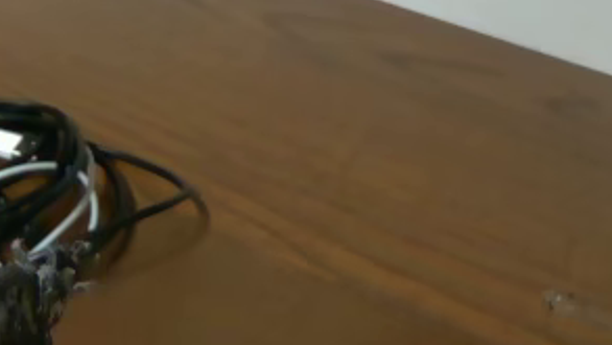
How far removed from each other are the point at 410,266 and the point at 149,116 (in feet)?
0.613

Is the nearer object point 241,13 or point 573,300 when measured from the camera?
point 573,300

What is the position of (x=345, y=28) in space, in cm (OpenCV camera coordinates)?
(3.4, -12.3, 56.7)

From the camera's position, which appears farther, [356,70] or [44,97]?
[356,70]

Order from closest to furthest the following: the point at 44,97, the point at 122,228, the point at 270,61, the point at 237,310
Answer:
the point at 237,310
the point at 122,228
the point at 44,97
the point at 270,61

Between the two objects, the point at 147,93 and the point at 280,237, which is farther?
the point at 147,93

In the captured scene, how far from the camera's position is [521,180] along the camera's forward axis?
1.414 ft

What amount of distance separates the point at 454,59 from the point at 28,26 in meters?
0.326

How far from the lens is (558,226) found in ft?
1.303

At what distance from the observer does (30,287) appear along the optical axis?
0.310ft

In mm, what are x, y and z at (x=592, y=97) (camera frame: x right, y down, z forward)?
(236, -61, 536)

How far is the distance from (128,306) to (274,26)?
300 millimetres

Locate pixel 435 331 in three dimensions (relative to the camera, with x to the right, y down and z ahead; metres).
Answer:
(0.062, 0.074, 0.325)

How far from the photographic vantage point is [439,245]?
37.2 centimetres

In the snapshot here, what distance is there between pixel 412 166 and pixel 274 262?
0.124 m

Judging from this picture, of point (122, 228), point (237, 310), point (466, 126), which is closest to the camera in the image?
point (237, 310)

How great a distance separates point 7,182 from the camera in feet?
1.050

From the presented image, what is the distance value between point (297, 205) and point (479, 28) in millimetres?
313

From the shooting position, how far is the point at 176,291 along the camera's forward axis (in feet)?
1.068

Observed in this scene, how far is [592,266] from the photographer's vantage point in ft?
1.229

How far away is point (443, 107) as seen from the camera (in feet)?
1.605

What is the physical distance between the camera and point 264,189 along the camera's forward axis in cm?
38.9

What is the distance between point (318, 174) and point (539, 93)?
22.8 cm
